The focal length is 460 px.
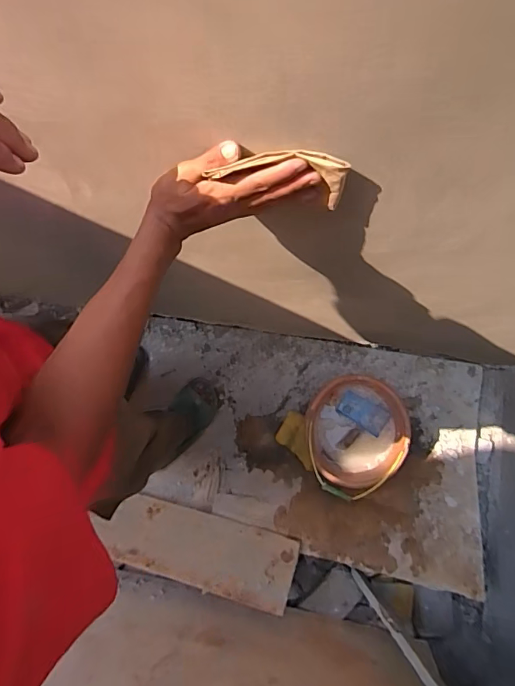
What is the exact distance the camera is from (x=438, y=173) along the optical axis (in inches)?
16.46

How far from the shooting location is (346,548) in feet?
4.139

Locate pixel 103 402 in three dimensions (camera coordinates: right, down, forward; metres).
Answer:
(-0.137, 0.051, 0.430)

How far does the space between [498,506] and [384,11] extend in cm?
139.9

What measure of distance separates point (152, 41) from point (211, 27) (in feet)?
0.165

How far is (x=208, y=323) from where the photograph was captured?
56.72 inches

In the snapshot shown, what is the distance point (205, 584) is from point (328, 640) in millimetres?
333

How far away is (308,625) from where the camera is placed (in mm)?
1255

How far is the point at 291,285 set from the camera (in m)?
0.866

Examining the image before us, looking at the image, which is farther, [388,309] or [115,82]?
[388,309]

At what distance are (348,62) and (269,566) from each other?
117.5 cm

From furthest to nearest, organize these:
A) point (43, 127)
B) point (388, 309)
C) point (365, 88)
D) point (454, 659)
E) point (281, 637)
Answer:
point (454, 659) → point (281, 637) → point (388, 309) → point (43, 127) → point (365, 88)

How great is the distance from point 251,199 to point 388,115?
158mm

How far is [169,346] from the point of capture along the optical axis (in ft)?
4.789

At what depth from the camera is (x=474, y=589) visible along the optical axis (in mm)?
1187

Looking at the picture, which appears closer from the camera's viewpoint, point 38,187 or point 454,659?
point 38,187

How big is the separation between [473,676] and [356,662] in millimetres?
362

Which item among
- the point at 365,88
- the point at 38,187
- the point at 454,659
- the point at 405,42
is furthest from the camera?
the point at 454,659

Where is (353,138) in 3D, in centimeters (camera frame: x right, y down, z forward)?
(8.6, -18.3, 39.0)

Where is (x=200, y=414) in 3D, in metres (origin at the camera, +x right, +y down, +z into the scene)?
(-0.170, 0.210, 1.433)

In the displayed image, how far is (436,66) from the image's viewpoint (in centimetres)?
29.3

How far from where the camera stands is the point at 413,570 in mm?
1210

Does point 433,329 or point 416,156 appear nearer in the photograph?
point 416,156
